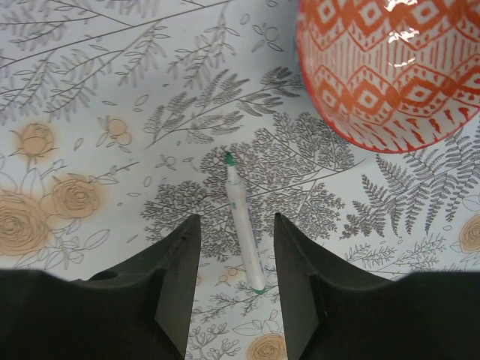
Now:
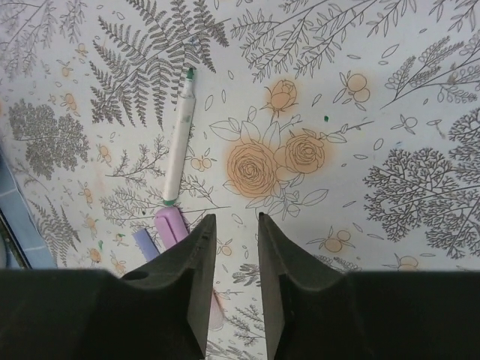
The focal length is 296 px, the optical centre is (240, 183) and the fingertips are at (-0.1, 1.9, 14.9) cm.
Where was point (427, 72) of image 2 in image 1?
[175, 119]
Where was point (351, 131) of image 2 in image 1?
[120, 172]
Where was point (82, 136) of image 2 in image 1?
out of view
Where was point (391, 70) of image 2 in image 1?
[146, 117]
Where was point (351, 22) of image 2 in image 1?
[100, 70]
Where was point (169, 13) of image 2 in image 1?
out of view
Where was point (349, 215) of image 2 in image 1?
[135, 248]
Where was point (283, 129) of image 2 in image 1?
[45, 176]
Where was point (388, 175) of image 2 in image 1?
[161, 207]
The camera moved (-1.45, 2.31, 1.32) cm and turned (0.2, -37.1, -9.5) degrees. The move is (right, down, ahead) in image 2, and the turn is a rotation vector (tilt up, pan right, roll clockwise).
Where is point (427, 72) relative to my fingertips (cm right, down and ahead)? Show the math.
Same point in image 1: (175, 119)
Lens distortion: small
Without the rotation = (175, 119) rotated by (-0.2, 37.1, 9.5) degrees = (388, 121)
Parallax in y = 121 - 72 = 49 px
Pixels from centre = 121 - 183 = -62 px
Depth = (focal length * move down - pixels from centre * move ahead) / parallax = (296 * 2.31 - (-62) * 1.32) / 49 = (683.76 - (-81.84)) / 49 = 765.6 / 49 = 15.6 cm
Right of the camera ~ 10.0 cm
Down from the camera ~ -5.9 cm
From the fingertips = (right, down, depth) - fingertips = (10.0, -5.9, 15.6) - (-0.1, 1.9, 14.9) = (10.1, -7.8, 0.7) cm
Between the fingers? no
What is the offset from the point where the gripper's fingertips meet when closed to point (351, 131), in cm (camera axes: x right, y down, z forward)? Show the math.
Same point in image 1: (120, 172)
Lens distortion: small
Without the rotation = (120, 172) rotated by (-0.2, 37.1, 9.5) degrees = (322, 171)
Parallax in y = 171 - 131 = 40 px
Pixels from centre = 171 - 183 = -12 px
Depth = (focal length * move down - pixels from centre * move ahead) / parallax = (296 * 2.31 - (-12) * 1.32) / 40 = (683.76 - (-15.84)) / 40 = 699.6 / 40 = 17.5 cm
Right of the camera = (x - centre x) * depth / focal length = (351 - 240) * 17.5 / 296 = 6.6 cm
Down from the camera = (y - centre y) * depth / focal length = (131 - 183) * 17.5 / 296 = -3.1 cm
From the fingertips = (right, down, depth) - fingertips = (6.6, -3.1, 17.5) - (-0.1, 1.9, 14.9) = (6.7, -5.0, 2.6) cm
Between the fingers? no
